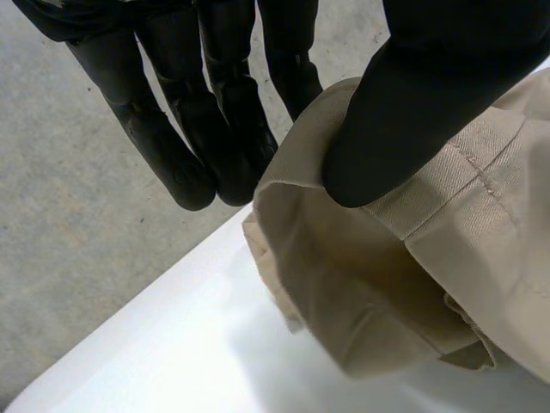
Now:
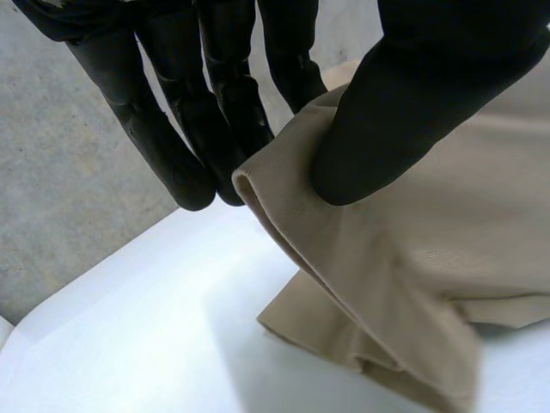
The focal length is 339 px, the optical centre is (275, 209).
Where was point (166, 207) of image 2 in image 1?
[157, 269]
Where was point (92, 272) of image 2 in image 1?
[83, 345]
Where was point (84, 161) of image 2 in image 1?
[70, 231]
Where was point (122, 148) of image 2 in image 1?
[108, 215]
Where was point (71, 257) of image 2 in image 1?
[61, 331]
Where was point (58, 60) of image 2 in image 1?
[40, 137]
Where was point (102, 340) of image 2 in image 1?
out of view
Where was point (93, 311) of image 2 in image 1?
[81, 393]
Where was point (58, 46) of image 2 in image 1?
[40, 124]
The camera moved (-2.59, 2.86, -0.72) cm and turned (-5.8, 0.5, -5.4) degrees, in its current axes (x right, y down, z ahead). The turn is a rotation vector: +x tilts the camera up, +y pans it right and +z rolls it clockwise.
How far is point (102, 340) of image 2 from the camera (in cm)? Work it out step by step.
Same point in image 1: out of view, so can't triangulate
Depth by eye ≈ 40.1 cm
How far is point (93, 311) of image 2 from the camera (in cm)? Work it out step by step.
Same point in image 1: (81, 393)
Lens distortion: small
Without the rotation = (81, 393) rotated by (5.8, -0.5, 5.4) degrees = (72, 334)
Disparity in y = 334 - 311 = 23 px
Pixels from centre = 334 - 209 = 125 px
Depth = (focal length * move down - pixels from centre * move ahead) / disparity = (339 * 2.86 - 125 * (-0.72)) / 23 = (969.54 - (-90)) / 23 = 1059.54 / 23 = 46.1 cm
